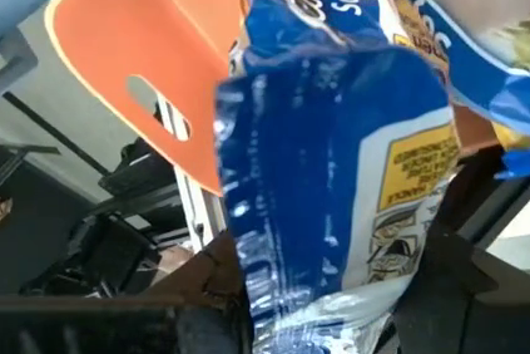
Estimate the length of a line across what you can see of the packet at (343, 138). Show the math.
True size ~ 3.1 cm
Opposite edges: (218, 152), (452, 126)
Size in the image = sqrt((452 - 218)**2 + (152 - 126)**2) = 235 px
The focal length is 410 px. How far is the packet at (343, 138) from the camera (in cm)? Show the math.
Distance = focal length * true size / size in the image = 410 * 3.1 / 235 = 5.4 cm
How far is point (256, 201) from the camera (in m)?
0.054
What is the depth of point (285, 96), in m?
0.047
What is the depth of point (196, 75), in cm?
25.2
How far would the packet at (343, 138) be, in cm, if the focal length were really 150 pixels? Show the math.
Distance = focal length * true size / size in the image = 150 * 3.1 / 235 = 2.0 cm
